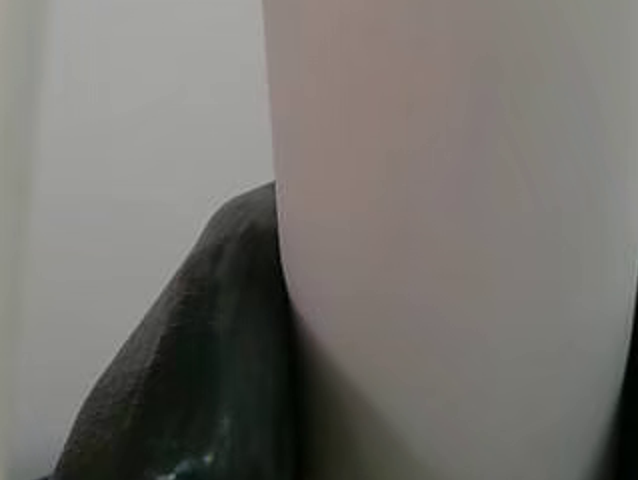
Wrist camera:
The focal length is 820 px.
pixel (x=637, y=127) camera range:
2.4 inches
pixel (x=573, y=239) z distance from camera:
2.4 inches
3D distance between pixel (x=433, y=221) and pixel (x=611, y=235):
0.6 inches
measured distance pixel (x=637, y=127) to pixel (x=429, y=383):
1.0 inches
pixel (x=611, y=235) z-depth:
2.4 inches
